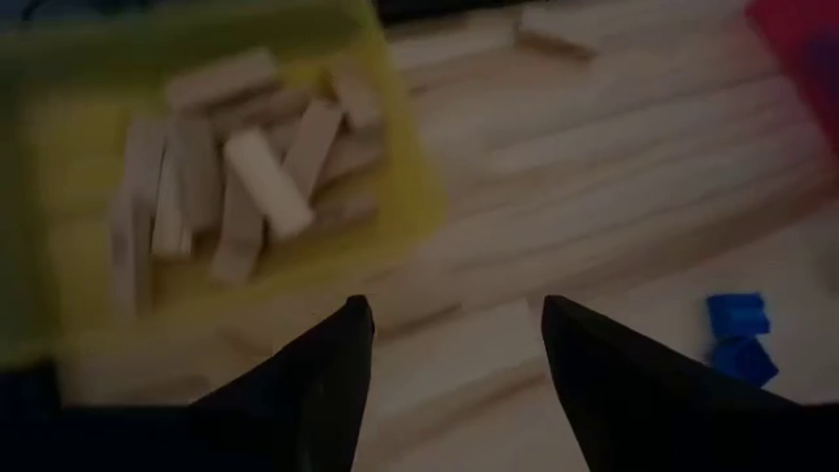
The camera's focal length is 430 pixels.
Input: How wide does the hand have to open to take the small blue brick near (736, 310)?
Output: 3.9 cm
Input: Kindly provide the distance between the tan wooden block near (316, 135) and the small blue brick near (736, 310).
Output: 34.4 cm
